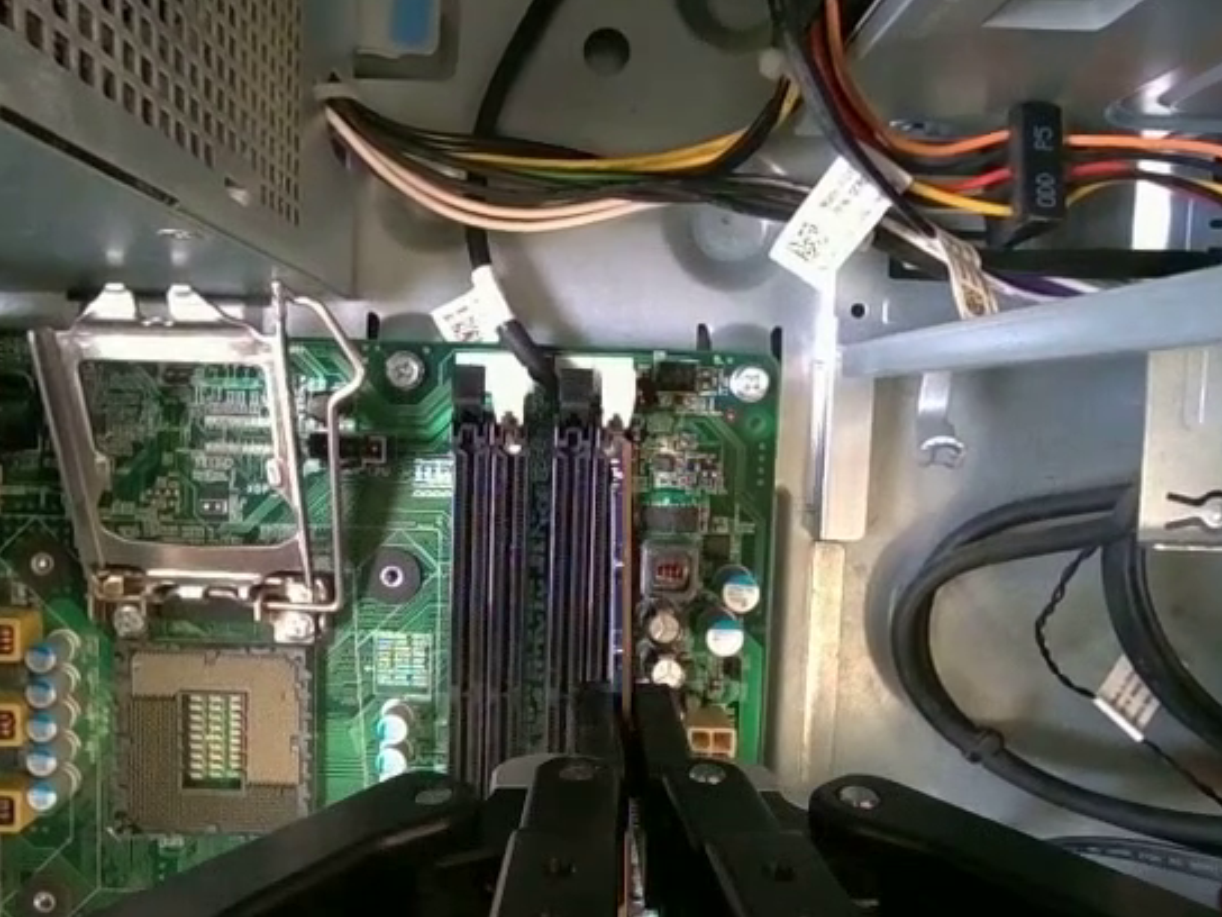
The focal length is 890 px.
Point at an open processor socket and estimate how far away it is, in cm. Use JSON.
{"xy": [198, 729], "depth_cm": 19.0}
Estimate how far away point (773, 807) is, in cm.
11.0
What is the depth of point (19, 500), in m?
0.187
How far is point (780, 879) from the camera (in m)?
0.089
